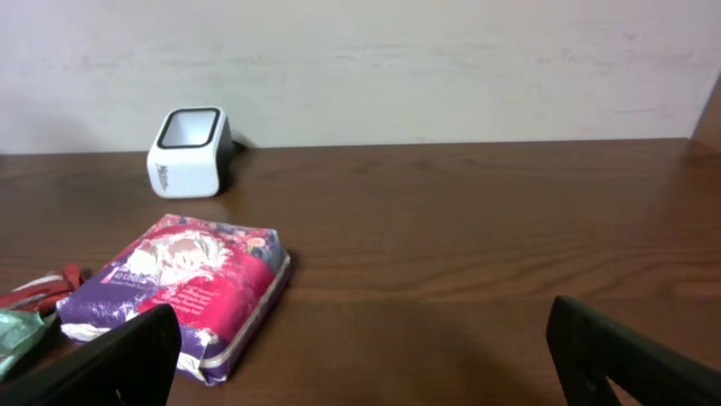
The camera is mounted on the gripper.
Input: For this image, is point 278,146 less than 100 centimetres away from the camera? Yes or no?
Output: Yes.
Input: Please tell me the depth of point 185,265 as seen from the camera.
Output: I'd say 27.3 centimetres.
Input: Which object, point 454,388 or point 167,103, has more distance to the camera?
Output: Point 167,103 is further away.
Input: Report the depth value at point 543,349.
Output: It's roughly 27.3 centimetres from the lens.
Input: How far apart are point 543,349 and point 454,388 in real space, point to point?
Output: Close to 7.9 centimetres.
